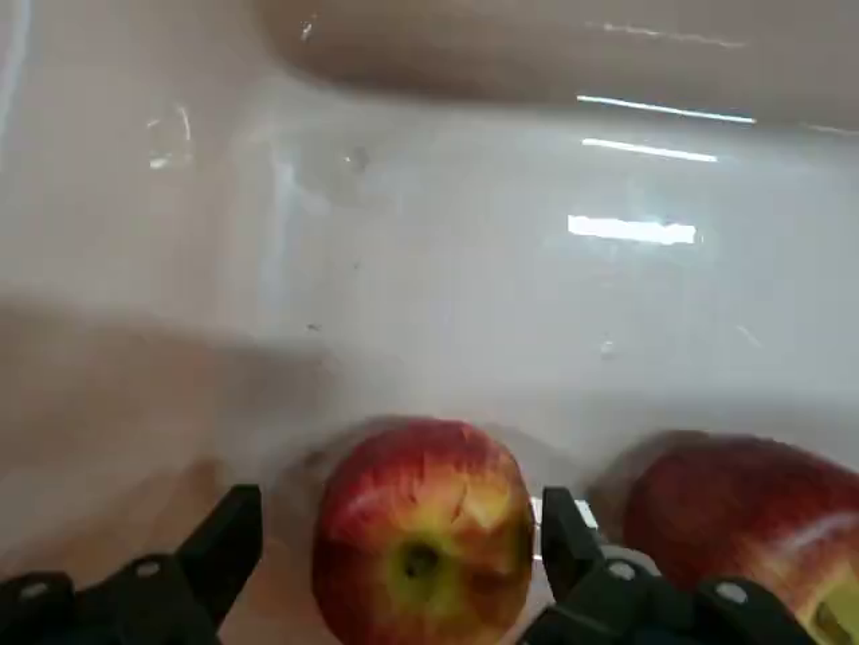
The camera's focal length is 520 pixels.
Q1. The resting apple @ x=761, y=511 — left of the gripper or not?
A1. No.

